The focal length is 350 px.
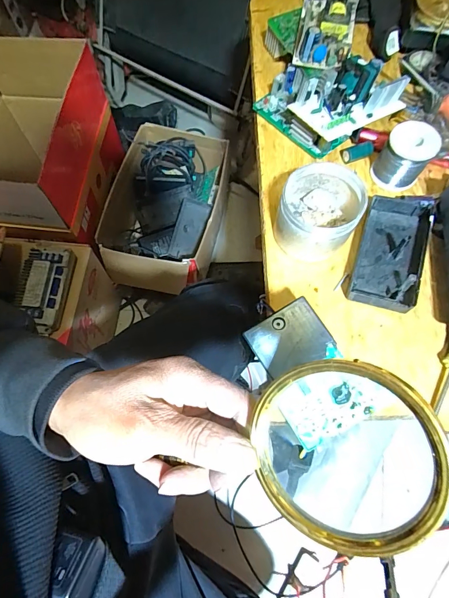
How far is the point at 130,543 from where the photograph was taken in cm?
37.2

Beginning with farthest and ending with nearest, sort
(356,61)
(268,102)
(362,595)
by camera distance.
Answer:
(362,595)
(268,102)
(356,61)

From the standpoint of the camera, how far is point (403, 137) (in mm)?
421

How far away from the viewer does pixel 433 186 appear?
459mm

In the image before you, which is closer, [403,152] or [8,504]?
[8,504]

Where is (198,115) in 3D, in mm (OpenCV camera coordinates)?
(-95, -607, 1210)

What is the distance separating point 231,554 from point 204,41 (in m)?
1.202

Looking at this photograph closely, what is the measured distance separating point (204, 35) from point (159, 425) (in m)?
0.993

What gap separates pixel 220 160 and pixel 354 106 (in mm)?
560

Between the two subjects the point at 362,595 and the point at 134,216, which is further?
the point at 134,216

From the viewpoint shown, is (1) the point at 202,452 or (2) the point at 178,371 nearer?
(1) the point at 202,452

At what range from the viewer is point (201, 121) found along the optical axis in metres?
1.220

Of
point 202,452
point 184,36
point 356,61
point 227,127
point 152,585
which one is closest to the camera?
point 202,452

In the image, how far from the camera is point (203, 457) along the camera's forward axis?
0.185 m

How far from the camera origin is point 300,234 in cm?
37.3

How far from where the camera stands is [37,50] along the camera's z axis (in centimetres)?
74.3

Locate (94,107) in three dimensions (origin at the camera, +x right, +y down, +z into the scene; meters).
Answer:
(-0.348, -0.497, 0.925)

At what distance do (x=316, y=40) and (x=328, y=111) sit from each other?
0.274 ft

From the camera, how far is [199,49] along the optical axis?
0.912 metres

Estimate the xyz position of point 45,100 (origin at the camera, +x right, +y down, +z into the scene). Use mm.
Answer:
(-449, -486, 861)

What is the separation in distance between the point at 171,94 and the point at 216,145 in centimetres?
39.9

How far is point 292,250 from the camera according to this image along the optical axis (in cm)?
39.1

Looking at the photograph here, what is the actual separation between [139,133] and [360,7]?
565mm
